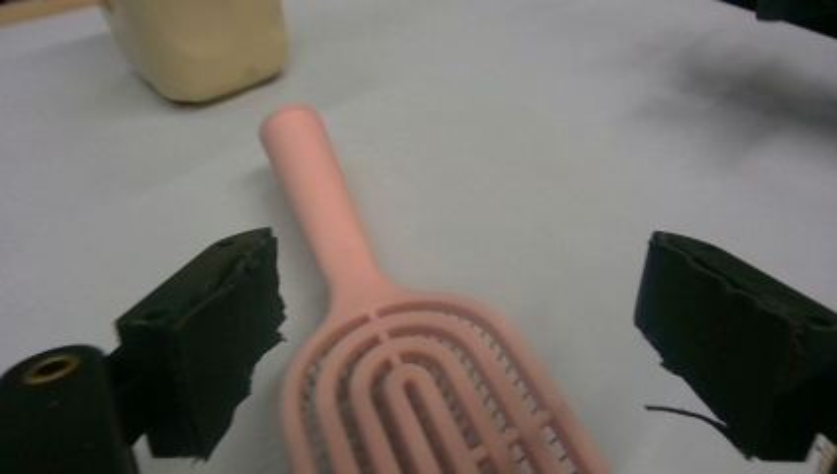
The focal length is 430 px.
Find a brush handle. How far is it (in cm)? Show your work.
Position in the image: (295, 139)
Opposite edges: (297, 214), (348, 192)
Span in pixels = sqrt((348 - 297)^2 + (214 - 192)^2) = 56 px
Real span ≈ 2.3 cm
Depth = focal length * real span / span in pixels = 430 * 2.3 / 56 = 17.7 cm
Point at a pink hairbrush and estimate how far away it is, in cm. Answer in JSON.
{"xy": [419, 392], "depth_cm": 12.4}
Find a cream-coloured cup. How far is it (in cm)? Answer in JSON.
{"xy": [204, 46], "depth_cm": 23.1}
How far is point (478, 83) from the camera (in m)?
0.295
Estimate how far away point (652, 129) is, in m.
0.274
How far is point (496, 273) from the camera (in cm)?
19.2
